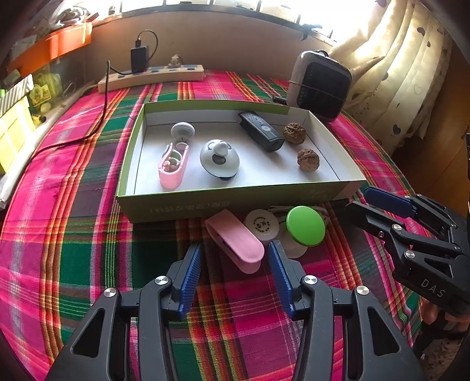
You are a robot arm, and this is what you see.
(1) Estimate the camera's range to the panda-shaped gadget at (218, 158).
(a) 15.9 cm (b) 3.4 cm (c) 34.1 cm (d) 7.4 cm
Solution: a
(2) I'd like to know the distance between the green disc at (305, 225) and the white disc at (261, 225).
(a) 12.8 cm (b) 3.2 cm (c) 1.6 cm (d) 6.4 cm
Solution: b
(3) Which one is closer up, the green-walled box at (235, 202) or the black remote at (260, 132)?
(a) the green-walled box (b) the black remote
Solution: a
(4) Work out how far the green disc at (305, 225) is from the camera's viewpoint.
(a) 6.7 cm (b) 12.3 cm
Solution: b
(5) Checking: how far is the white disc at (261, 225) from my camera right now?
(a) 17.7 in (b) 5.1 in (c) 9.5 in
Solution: b
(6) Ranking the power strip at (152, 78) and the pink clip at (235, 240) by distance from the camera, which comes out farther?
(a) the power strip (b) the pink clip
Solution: a
